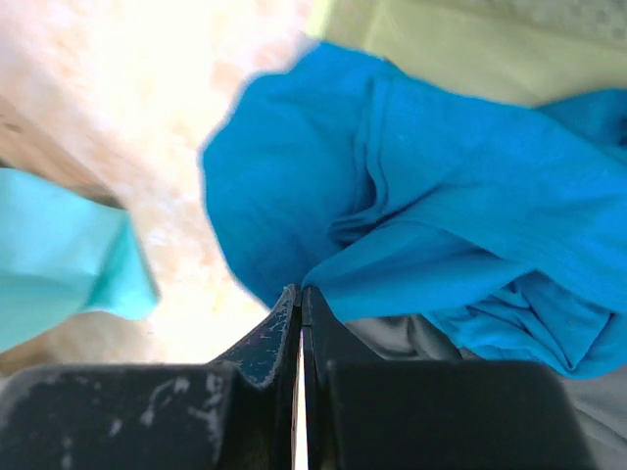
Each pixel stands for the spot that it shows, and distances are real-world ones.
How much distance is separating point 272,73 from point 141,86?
0.621 ft

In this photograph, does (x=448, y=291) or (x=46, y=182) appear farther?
(x=46, y=182)

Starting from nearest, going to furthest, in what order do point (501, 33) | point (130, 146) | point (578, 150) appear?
point (578, 150) → point (501, 33) → point (130, 146)

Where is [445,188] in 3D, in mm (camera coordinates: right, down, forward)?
(75, -28, 217)

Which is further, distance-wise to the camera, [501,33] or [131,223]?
[131,223]

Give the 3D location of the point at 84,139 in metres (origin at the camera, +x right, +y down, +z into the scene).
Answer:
(-0.225, -0.097, 0.374)

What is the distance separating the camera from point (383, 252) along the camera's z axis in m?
0.200

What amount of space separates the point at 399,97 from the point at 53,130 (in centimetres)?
35.5

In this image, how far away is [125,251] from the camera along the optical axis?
373 mm

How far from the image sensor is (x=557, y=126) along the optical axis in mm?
214

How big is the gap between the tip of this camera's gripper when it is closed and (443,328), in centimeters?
9.1

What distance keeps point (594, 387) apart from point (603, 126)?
15.2 centimetres

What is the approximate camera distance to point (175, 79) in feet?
1.099

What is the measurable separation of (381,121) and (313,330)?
0.153 m

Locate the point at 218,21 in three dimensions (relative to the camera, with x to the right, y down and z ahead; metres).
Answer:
(-0.078, -0.180, 0.315)

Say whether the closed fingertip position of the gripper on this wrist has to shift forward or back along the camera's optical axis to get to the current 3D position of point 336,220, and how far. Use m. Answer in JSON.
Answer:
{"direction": "forward", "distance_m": 0.078}

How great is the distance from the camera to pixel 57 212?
319 millimetres

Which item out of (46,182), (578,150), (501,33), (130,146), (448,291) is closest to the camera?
(448,291)

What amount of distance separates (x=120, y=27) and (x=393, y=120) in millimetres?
279

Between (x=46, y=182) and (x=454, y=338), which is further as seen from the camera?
(x=46, y=182)

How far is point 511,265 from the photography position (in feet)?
0.642

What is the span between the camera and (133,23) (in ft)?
1.101

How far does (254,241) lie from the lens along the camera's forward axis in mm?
229

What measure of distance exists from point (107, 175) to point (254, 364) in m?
0.367

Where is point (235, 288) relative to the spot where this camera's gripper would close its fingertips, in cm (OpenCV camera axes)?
(-6.9, 2.7, 21.0)

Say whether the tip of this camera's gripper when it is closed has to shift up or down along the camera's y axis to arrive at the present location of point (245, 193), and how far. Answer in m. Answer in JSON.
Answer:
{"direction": "up", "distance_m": 0.047}

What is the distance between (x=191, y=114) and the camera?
33.7 centimetres
